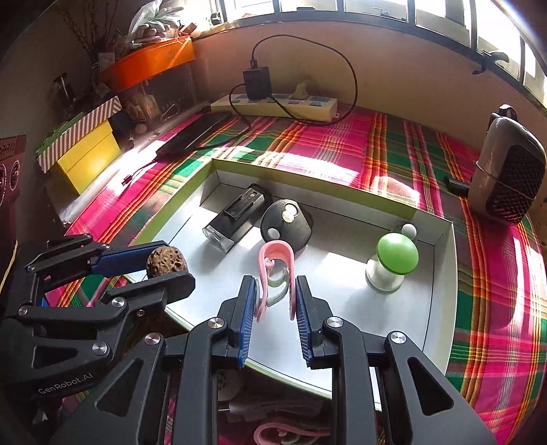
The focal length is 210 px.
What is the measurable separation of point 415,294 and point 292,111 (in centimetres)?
33.2

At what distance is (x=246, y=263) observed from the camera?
0.551ft

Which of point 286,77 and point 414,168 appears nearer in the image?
point 414,168

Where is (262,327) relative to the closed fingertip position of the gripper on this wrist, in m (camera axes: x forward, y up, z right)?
(0.006, -0.031, -0.008)

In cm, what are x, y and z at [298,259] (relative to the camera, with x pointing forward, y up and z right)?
(16.5, -2.3, 2.1)

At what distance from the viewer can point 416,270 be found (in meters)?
0.144

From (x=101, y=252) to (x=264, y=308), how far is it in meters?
0.112

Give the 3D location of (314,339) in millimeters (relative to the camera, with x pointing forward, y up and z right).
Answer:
(71, -41, 16)

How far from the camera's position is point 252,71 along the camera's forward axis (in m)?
0.313

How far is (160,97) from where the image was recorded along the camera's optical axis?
0.389 metres

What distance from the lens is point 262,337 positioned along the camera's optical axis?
13.1cm

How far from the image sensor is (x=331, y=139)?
273 millimetres

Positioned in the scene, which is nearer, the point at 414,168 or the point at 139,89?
the point at 414,168

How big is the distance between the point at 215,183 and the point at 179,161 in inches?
4.42

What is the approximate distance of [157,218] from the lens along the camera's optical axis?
16.7cm

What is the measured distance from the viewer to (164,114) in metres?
0.424

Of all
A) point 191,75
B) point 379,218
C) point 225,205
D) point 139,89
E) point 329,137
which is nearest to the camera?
point 379,218

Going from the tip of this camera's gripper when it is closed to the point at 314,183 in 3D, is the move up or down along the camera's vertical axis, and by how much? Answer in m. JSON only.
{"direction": "up", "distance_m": 0.076}

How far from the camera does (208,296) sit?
6.04 inches

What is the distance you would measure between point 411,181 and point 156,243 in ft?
0.899

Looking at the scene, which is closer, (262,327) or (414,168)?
(262,327)

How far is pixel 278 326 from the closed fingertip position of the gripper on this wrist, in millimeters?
31

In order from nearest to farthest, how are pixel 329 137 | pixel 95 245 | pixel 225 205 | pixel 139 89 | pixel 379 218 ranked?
pixel 95 245 < pixel 379 218 < pixel 225 205 < pixel 329 137 < pixel 139 89

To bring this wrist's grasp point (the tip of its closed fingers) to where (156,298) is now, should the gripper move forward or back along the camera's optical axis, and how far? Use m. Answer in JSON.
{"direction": "back", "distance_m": 0.036}

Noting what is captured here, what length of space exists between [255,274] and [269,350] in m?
0.060

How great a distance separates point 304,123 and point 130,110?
17.99 inches

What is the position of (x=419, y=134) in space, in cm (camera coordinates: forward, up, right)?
(29.2, 17.9, 27.6)
